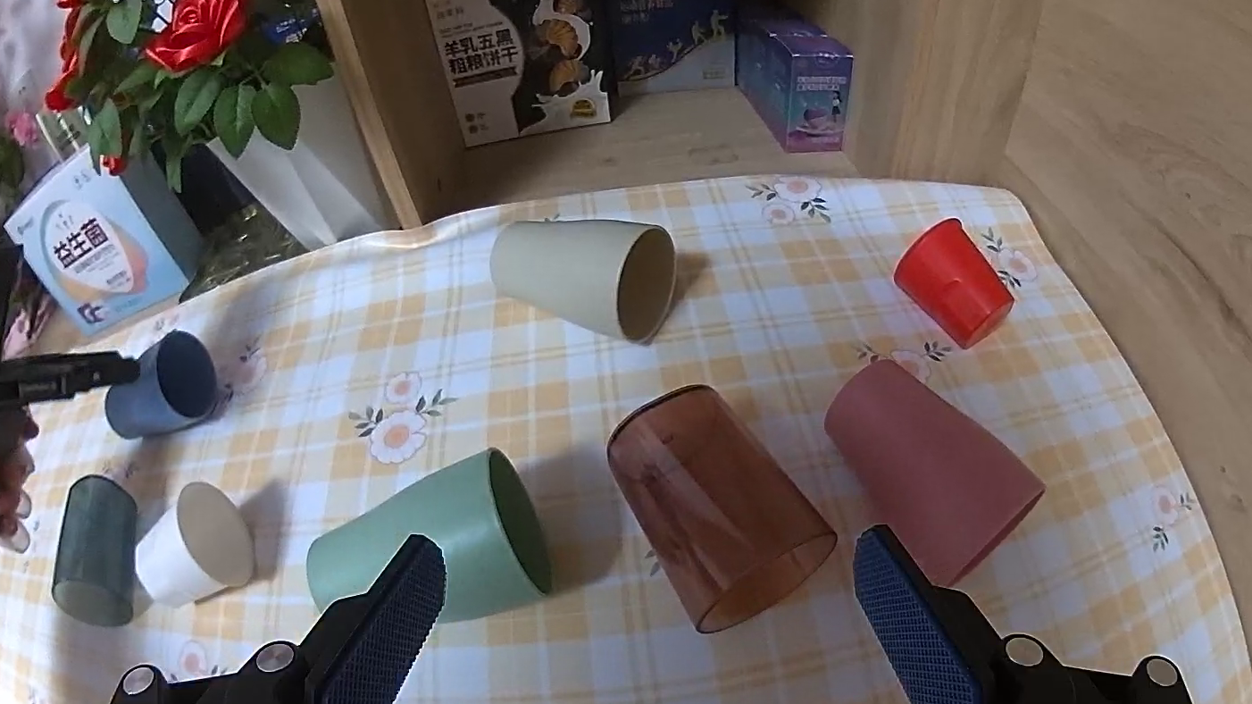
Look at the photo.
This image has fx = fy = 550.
Someone meant to say 'the left one' of the white vase and the red cup at (x=943, y=271), as the camera sees them, but said 'the right one' by mistake. Which did they intend, the red cup at (x=943, y=271) or the white vase?
[a] the white vase
[b] the red cup
=> a
Placing a thin print of this photo face down on a lightbox and looking down through the paper, which side would the white vase appear on: left or right?
[a] right
[b] left
=> a
If the arm drove the camera straight at either of the green cup at (x=476, y=509) or the red cup at (x=943, y=271) at the same speed, which would leave less time to stop before impact?
[a] the red cup
[b] the green cup
=> b
If the two were slid sideways, each keeping its distance from the camera, until they overlapped in the picture, which of the green cup at (x=476, y=509) or the blue cup at (x=173, y=392) would be on top?
[a] the green cup
[b] the blue cup
=> a
If the red cup at (x=943, y=271) were mistakenly moved to exactly where the beige cup at (x=605, y=275) is, would it shift to the right or left?
[a] left
[b] right
=> a
